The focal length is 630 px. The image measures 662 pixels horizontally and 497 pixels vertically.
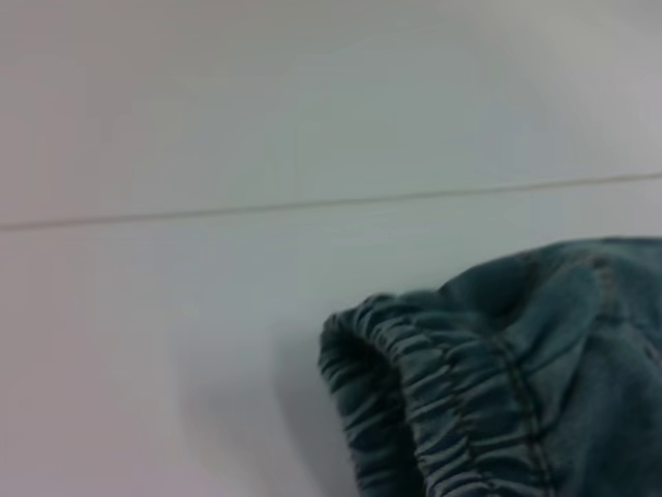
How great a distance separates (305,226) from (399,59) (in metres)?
0.24

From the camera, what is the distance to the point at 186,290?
294 millimetres

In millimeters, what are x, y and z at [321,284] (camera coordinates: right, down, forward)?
(-2, 17, 313)

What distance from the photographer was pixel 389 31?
56.0cm

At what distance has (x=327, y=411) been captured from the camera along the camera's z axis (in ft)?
0.85

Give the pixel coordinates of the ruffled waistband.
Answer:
(434, 384)

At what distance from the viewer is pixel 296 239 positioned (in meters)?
0.33

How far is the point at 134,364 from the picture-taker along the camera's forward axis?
25.7cm

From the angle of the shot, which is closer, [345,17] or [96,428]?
[96,428]

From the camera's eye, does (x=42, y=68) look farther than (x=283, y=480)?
Yes

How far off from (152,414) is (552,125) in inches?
14.46

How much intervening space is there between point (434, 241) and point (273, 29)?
0.27 metres

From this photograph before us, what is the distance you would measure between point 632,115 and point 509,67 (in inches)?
4.17

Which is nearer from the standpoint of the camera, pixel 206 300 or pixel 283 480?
pixel 283 480

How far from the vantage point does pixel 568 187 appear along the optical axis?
16.41 inches

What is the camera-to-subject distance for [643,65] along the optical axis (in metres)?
0.60

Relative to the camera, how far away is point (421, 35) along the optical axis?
1.847 ft

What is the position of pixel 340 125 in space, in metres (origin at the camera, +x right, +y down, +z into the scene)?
(0.011, -0.083, 0.421)
